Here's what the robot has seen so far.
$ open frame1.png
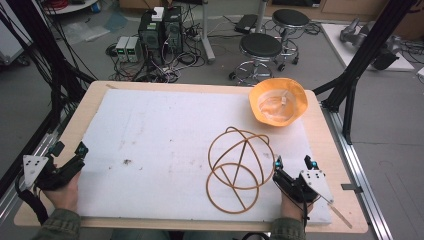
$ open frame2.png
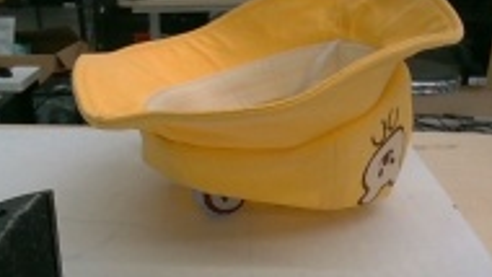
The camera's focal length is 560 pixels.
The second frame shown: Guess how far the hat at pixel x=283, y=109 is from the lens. Roughly 0.250m
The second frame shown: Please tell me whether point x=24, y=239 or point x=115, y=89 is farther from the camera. Point x=115, y=89
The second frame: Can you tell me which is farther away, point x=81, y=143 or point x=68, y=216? Point x=81, y=143
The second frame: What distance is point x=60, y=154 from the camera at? Roughly 0.412m
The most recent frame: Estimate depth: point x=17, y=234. Roughly 0.081m
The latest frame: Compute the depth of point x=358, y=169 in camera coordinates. Roughly 0.289m
